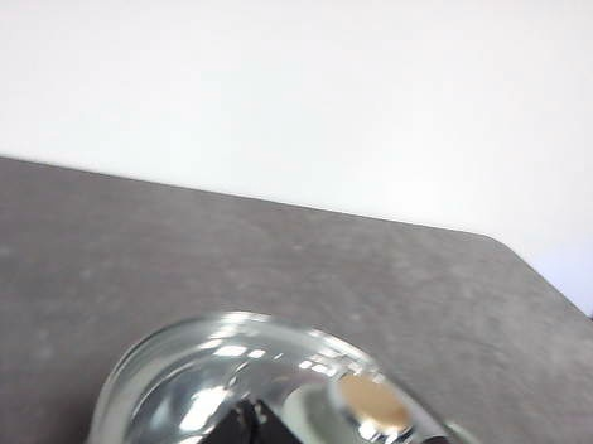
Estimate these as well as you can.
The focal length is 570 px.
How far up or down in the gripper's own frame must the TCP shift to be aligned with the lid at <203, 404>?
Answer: Down 4.3 in
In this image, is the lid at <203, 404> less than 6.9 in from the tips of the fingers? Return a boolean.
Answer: False
